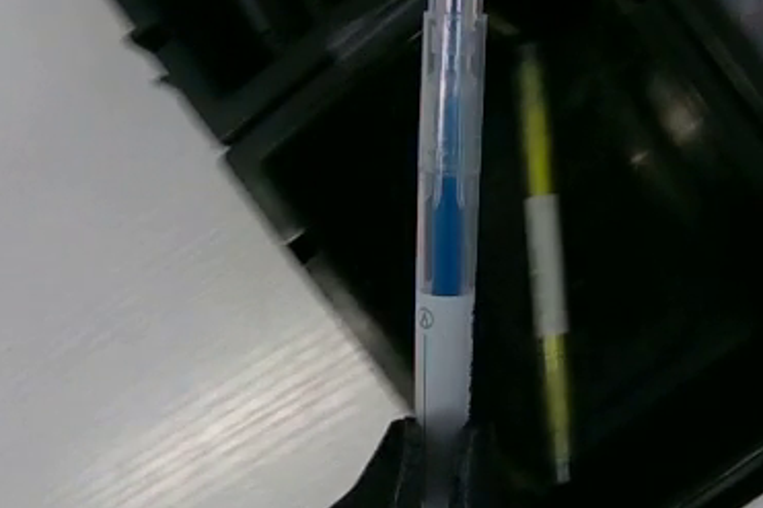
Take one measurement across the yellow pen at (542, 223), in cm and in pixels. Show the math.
Physical size ≈ 15.5 cm
Edges: (527, 45), (565, 480)
Apparent size = √((565 - 527)² + (480 - 45)²) = 437 px
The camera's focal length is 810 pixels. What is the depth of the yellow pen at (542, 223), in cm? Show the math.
Distance from the camera = focal length · physical size / apparent size = 810 · 15.5 / 437 = 28.7 cm
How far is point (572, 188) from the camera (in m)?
0.29
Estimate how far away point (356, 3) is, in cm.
21.4
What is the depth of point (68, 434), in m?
0.32
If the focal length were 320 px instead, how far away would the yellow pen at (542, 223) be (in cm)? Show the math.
Distance from the camera = focal length · physical size / apparent size = 320 · 15.5 / 437 = 11.4 cm
